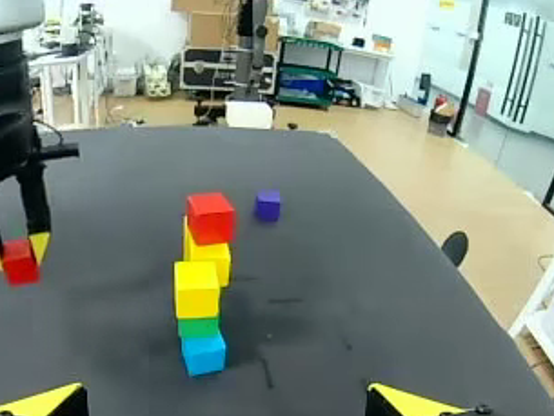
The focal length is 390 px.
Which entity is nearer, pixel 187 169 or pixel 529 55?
pixel 187 169

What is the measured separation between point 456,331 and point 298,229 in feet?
0.79

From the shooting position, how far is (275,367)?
308 millimetres

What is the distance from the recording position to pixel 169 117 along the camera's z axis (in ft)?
10.59

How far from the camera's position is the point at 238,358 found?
31.1cm

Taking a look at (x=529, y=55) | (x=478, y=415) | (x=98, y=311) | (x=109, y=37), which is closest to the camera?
(x=478, y=415)

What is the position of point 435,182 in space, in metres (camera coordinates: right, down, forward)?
(1.241, -0.224, 2.844)

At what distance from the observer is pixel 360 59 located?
457.2cm

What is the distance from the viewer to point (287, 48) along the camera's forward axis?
4.26m

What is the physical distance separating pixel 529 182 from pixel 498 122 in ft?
2.60

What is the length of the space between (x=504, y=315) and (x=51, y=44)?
290.9cm

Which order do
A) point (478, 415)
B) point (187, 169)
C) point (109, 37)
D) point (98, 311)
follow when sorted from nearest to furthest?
point (478, 415) < point (98, 311) < point (187, 169) < point (109, 37)

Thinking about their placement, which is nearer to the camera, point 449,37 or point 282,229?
point 282,229

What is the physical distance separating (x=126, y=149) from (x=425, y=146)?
3.50 m

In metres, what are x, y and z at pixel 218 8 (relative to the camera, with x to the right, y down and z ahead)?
(-0.541, -2.071, 3.538)

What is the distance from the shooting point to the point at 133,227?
0.46 metres

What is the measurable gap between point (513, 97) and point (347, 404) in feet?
14.09

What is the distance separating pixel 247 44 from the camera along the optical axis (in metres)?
2.55

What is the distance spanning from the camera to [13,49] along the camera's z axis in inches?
7.65

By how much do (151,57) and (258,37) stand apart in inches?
75.28

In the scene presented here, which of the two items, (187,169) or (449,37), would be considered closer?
(187,169)

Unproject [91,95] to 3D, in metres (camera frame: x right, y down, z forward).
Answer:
(-1.441, -0.940, 2.724)

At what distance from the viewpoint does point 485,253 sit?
2063 millimetres
